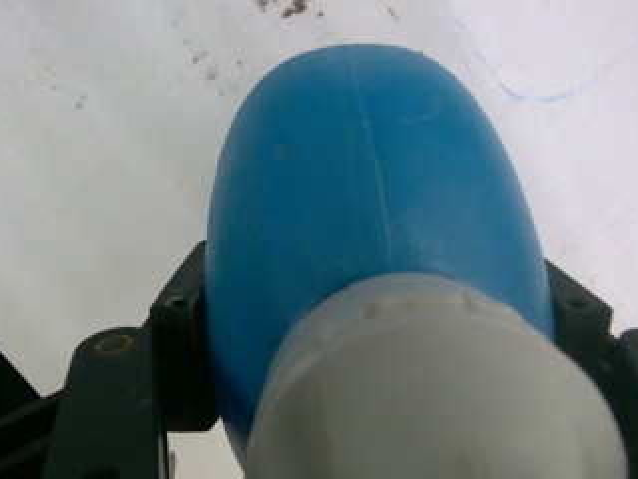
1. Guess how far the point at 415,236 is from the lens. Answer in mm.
79 millimetres
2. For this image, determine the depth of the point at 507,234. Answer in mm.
87 millimetres
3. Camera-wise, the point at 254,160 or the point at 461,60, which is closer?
the point at 254,160
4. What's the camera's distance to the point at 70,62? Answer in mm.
215 millimetres
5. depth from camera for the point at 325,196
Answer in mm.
82 millimetres
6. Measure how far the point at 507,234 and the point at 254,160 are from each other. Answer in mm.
53 millimetres
